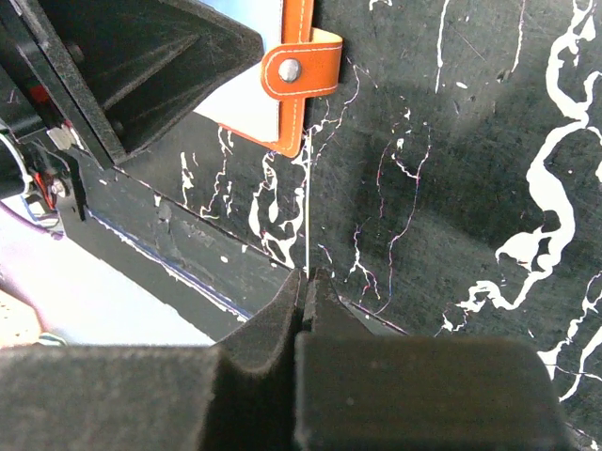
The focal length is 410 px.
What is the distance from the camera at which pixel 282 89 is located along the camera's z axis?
0.17m

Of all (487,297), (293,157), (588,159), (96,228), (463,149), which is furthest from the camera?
(96,228)

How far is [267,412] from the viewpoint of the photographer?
0.05 meters

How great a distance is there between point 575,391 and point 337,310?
152mm

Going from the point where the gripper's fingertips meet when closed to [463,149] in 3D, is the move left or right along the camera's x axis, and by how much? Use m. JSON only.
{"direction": "right", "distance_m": 0.065}

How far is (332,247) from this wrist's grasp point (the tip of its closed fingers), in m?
0.09

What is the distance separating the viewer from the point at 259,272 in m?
0.29

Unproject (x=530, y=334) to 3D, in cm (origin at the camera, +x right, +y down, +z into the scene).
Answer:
(10.6, 5.0, 18.0)

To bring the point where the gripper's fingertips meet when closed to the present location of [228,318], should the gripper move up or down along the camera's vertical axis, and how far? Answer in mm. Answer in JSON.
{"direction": "down", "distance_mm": 57}

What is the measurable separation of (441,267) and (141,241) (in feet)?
0.91

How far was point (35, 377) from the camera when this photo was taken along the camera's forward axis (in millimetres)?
33

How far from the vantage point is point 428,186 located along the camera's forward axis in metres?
0.18

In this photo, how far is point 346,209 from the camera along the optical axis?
0.22 meters

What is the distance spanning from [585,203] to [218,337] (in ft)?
0.97

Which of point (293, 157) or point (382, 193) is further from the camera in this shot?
point (293, 157)

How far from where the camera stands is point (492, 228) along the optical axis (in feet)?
0.56

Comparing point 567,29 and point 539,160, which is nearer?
point 567,29

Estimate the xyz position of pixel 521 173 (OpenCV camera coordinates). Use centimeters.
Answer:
(8.7, -2.1, 15.5)

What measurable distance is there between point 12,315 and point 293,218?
0.67 metres

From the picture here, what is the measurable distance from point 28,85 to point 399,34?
0.14 meters

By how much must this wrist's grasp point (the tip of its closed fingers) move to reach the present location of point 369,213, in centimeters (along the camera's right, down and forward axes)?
(3.2, -2.5, 5.9)

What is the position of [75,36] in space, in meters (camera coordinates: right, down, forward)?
(-0.070, -0.059, 0.131)

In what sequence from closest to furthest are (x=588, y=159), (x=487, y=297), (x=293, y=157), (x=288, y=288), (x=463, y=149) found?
(x=288, y=288) → (x=588, y=159) → (x=463, y=149) → (x=487, y=297) → (x=293, y=157)

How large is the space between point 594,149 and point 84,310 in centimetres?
58.6

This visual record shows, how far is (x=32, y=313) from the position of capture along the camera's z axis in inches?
27.97

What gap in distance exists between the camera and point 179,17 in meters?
0.15

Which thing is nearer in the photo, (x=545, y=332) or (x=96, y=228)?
(x=545, y=332)
